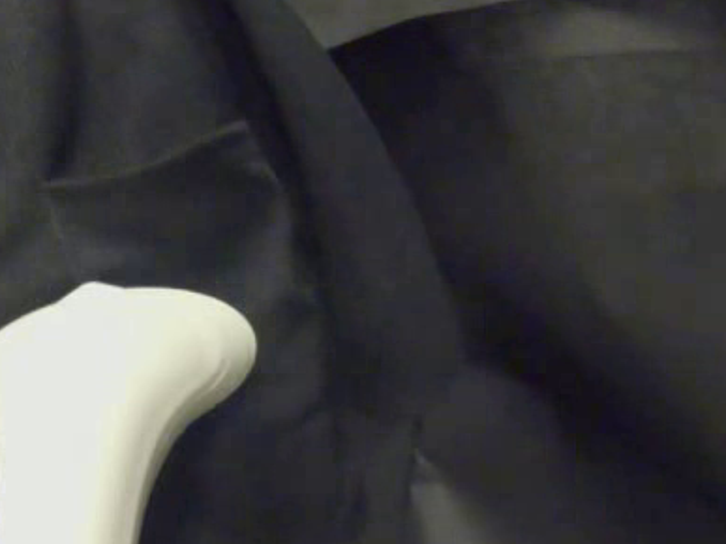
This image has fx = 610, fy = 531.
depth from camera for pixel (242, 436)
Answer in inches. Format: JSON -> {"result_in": 10}
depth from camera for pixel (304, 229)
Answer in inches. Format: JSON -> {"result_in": 11}
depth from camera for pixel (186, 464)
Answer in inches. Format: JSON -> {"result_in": 10}
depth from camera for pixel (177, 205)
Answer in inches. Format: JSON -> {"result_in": 9}
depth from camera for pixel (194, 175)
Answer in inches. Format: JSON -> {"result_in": 10}
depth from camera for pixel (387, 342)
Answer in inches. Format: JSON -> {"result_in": 12}
